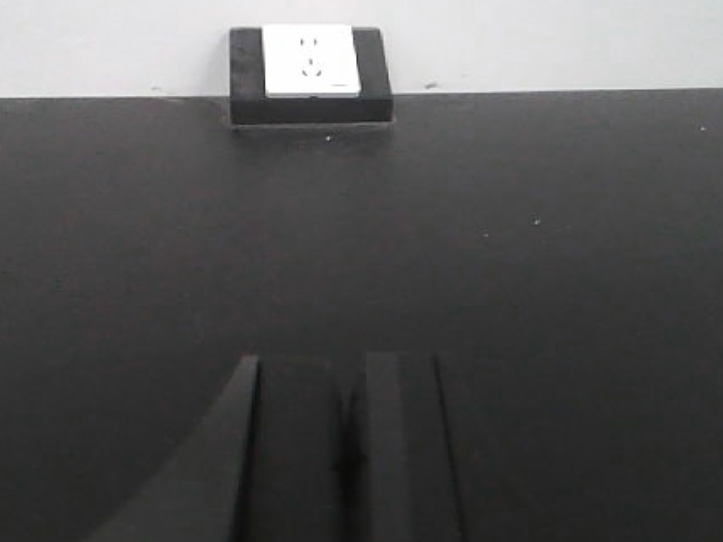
Work out how far pixel 539,429 is from pixel 313,384.
1: 23 in
2: 12 in
Answer: 2
What is the distance between the camera and pixel 539,429?
1: 27 in
2: 15 in
Answer: 2
What is the distance between the camera and pixel 614,448?
1: 9 in
2: 24 in
3: 15 in
Answer: 3
